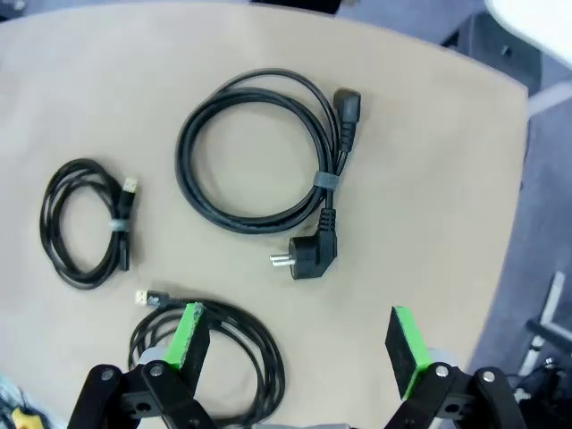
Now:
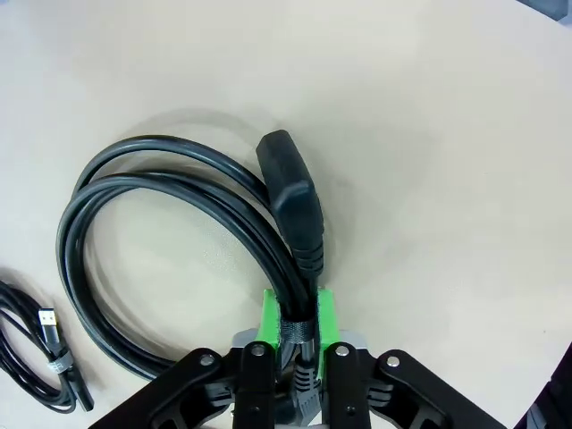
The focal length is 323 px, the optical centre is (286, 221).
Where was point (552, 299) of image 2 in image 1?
[472, 211]
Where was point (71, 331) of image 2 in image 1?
[140, 204]
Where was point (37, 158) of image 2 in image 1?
[171, 85]
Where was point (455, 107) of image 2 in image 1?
[396, 90]
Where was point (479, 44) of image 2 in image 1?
[411, 64]
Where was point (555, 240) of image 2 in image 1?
[464, 168]
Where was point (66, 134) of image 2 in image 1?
[197, 76]
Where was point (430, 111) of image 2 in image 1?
[383, 90]
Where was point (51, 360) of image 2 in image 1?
[114, 218]
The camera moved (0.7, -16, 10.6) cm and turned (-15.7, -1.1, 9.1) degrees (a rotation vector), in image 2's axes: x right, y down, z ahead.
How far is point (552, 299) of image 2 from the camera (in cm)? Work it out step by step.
In image 1: (472, 211)
Lens distortion: too large to triangulate
Estimated depth ≈ 14.8 cm
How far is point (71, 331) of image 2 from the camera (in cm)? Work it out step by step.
In image 1: (140, 204)
Lens distortion: too large to triangulate
Estimated depth ≈ 19.0 cm
